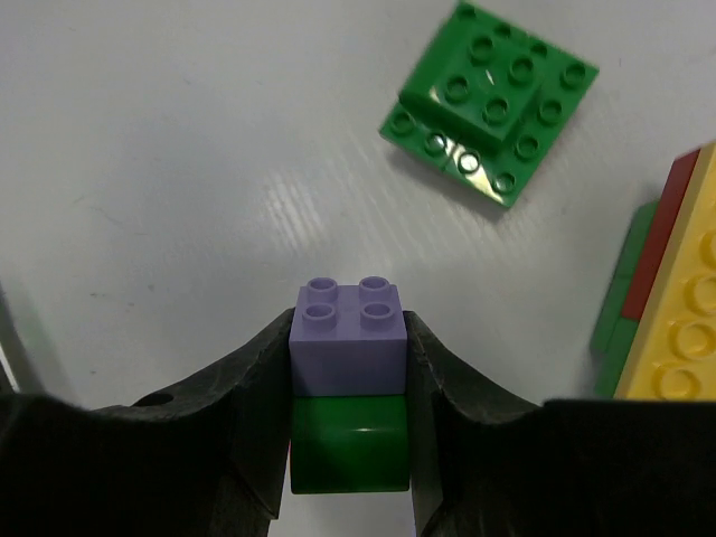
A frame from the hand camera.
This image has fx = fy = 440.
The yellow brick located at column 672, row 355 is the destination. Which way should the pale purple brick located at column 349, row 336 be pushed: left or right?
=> Right.
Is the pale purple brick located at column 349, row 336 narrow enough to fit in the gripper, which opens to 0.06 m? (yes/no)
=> Yes.
